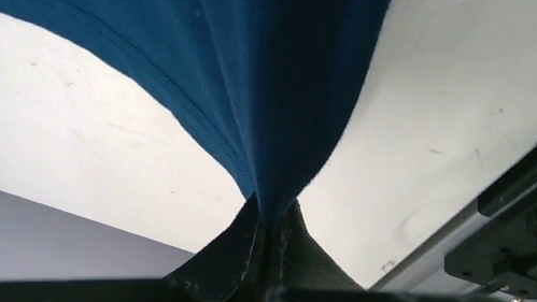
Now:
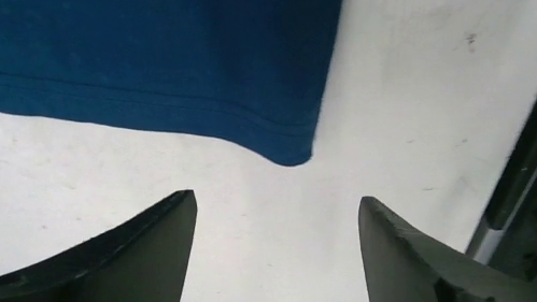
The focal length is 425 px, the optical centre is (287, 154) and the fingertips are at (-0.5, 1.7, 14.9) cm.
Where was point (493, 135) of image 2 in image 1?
[534, 115]
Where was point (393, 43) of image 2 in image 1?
out of view
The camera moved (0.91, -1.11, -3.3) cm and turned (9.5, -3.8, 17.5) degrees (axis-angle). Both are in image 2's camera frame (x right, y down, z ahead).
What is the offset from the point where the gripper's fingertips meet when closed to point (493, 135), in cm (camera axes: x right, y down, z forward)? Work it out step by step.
Same point in image 1: (534, 115)
Lens distortion: small
Corrected for the turn = (534, 115) rotated by (-9.5, 3.8, -17.5) degrees = (555, 106)
Shift in x = 555 − 493 = 62 px
Pixels from centre = 555 − 287 = 268 px
Depth = (focal length × move right − pixels from centre × move ahead) ÷ shift = (425 × 0.91 − 268 × (-3.3)) ÷ 62 = (386.75 − (-884.4)) ÷ 62 = 1271.15 ÷ 62 = 20.5 cm
Right of the camera = (x − centre x) × depth ÷ focal length = (493 − 287) × 20.5 ÷ 425 = 9.9 cm
Down from the camera = (y − centre y) × depth ÷ focal length = (135 − 154) × 20.5 ÷ 425 = -0.9 cm
From the fingertips = (right, down, depth) − fingertips = (9.9, -0.9, 20.5) − (-0.5, 1.7, 14.9) = (10.4, -2.6, 5.6) cm
Between the fingers? no
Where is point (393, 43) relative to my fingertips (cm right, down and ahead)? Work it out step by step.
Same point in image 1: out of view, so can't triangulate
Depth by eye ≈ 17.2 cm
Right of the camera = (x − centre x) × depth ÷ focal length = (393 − 287) × 17.2 ÷ 425 = 4.3 cm
Down from the camera = (y − centre y) × depth ÷ focal length = (43 − 154) × 17.2 ÷ 425 = -4.5 cm
From the fingertips = (right, down, depth) − fingertips = (4.3, -4.5, 17.2) − (-0.5, 1.7, 14.9) = (4.8, -6.2, 2.3) cm
Between the fingers? no
